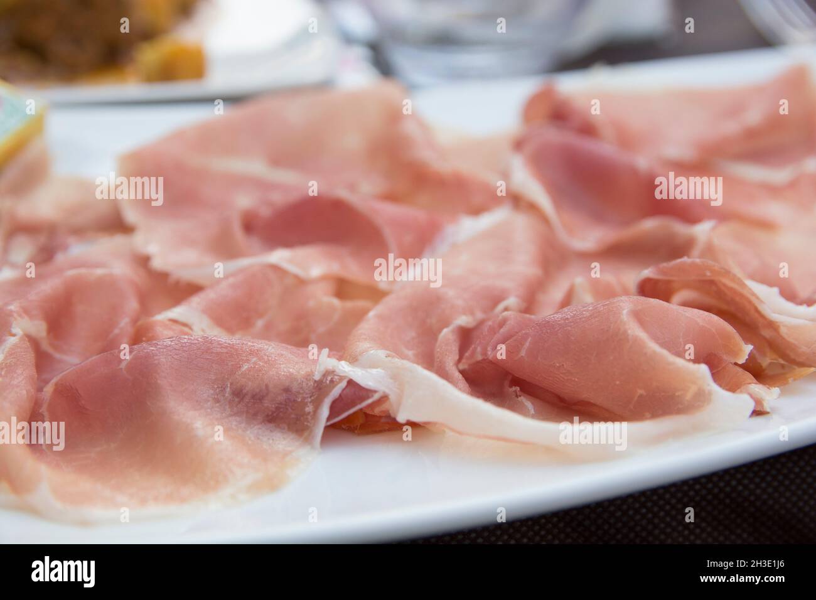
Prompt: In this photo, does pixel (415, 45) lie less than 40 cm from the point the shot was taken from?
[1] Yes [2] No
Response: [2] No

Prompt: i need the depth for the yellow food item at pixel (169, 59)
[1] 26.1 cm [2] 57.0 cm
Response: [2] 57.0 cm

Prompt: please estimate depth for the cured ham slice at pixel (574, 336)
[1] 32.6 cm [2] 17.8 cm
Response: [1] 32.6 cm

Prompt: From this vantage point, how far off is pixel (473, 157)?
[1] 13.8 cm [2] 47.0 cm [3] 7.4 cm [4] 25.4 cm
Response: [2] 47.0 cm

Prompt: I want to know how far pixel (703, 506) is from pixel (473, 157).
[1] 17.4 cm [2] 73.3 cm [3] 35.8 cm [4] 150.2 cm
Response: [1] 17.4 cm

Prompt: Who's farther from the camera here, pixel (718, 148) or pixel (703, 506)?
[1] pixel (718, 148) [2] pixel (703, 506)
Response: [1] pixel (718, 148)

